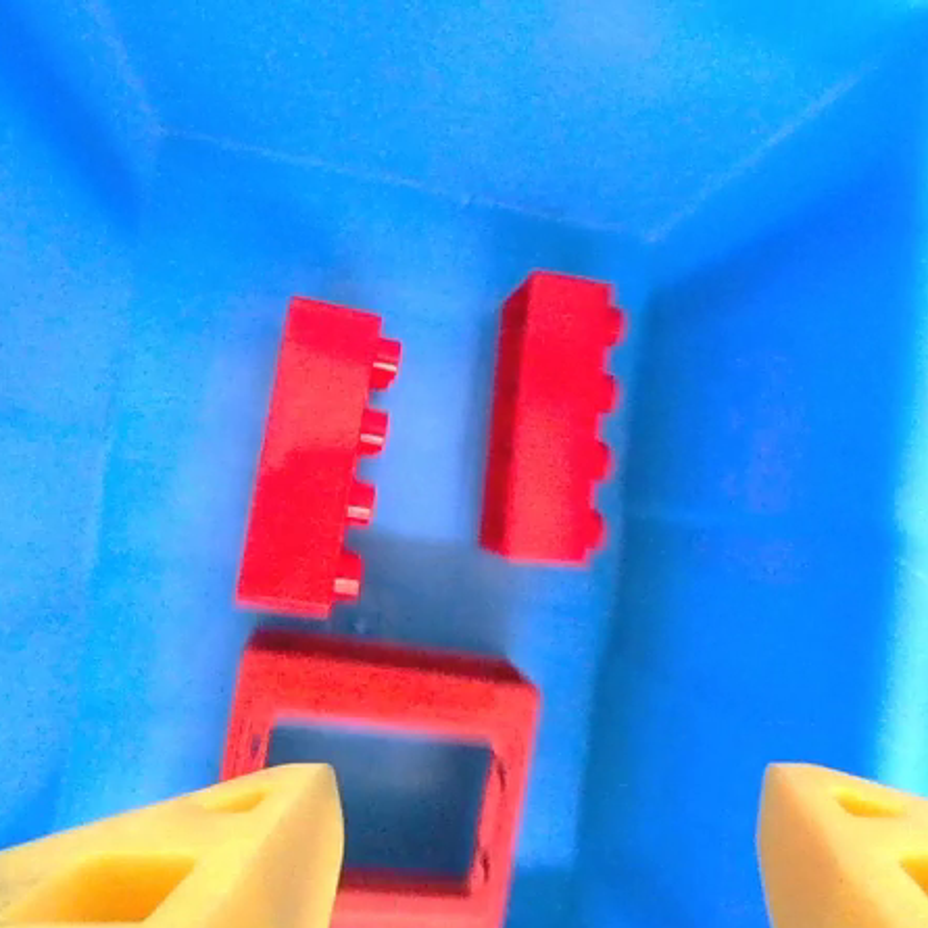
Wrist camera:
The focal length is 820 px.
On the screen, to get to the blue bin at (891, 228), which vertical direction does the red lego at (299, 568) need to take?

Up.

If the blue bin at (891, 228) were picked up and set down at the red lego at (299, 568), which way would it have moved across the image: left or right?

Left.

